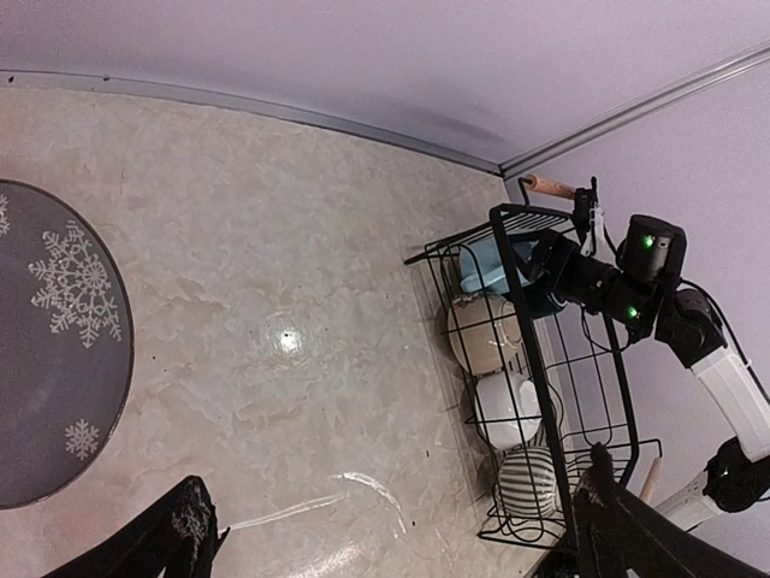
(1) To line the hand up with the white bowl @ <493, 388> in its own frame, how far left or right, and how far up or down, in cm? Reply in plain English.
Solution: The in-plane displacement from the gripper axis to the white bowl @ <493, 388> amounts to 13.6 cm to the right and 25.0 cm down.
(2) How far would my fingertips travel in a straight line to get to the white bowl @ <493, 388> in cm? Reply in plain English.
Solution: Measured at the fingertips, my distance to the white bowl @ <493, 388> is 44.8 cm.
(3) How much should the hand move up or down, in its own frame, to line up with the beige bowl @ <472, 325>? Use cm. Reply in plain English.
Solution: For the arm to point straight at the beige bowl @ <472, 325>, its up/down shift in the tool frame is 15.7 cm down.
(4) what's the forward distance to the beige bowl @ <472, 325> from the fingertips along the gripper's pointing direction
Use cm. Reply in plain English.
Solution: The beige bowl @ <472, 325> lies ahead of the gripper tips, along the gripper axis, by 34.4 cm.
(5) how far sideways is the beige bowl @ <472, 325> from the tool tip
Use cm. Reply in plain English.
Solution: The left/right gap between the gripper fingers and the beige bowl @ <472, 325> measures 9.7 cm to the right.
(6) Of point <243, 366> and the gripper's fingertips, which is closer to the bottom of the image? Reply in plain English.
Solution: The gripper's fingertips are nearer the bottom of the image than point <243, 366>.
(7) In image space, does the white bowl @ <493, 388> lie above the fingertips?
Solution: Yes.
